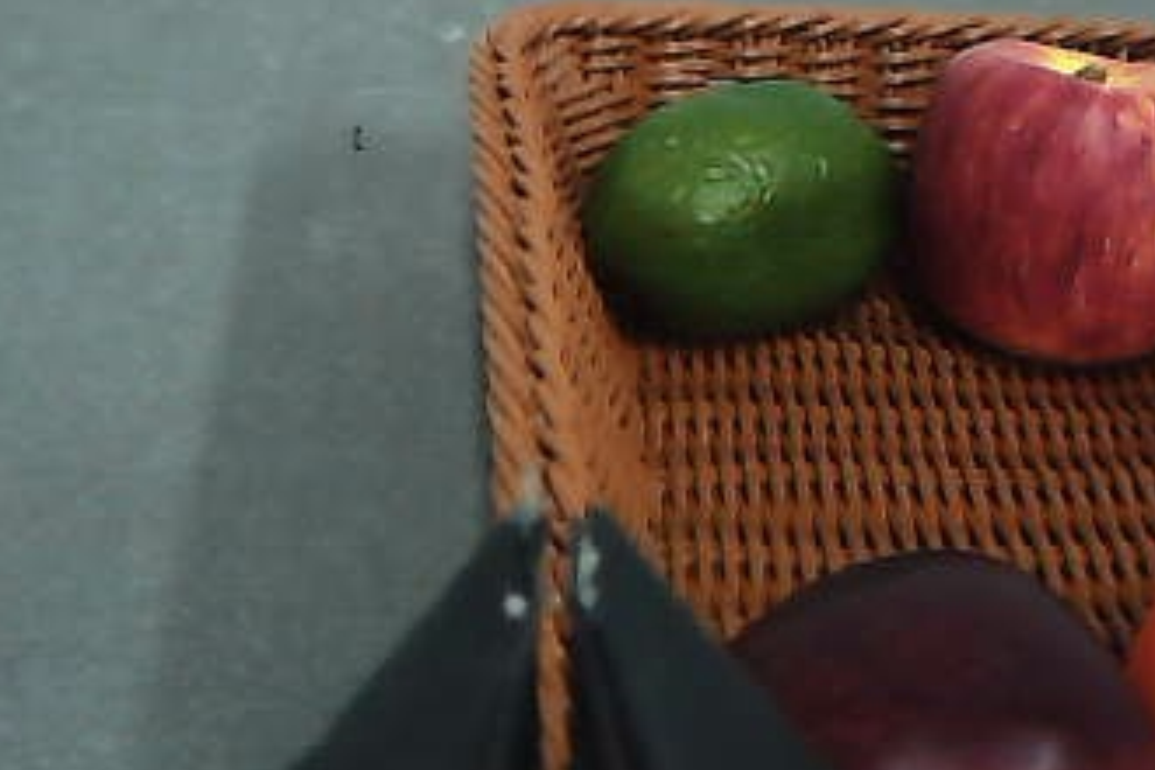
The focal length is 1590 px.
gripper opening for the green fruit (inches):
3
depth reading for the green fruit (inches):
13
the red-yellow apple seen at [1072, 173] distance from viewpoint (inches):
13
real distance the red-yellow apple seen at [1072, 173] to the green fruit seen at [747, 201] (inches):
3
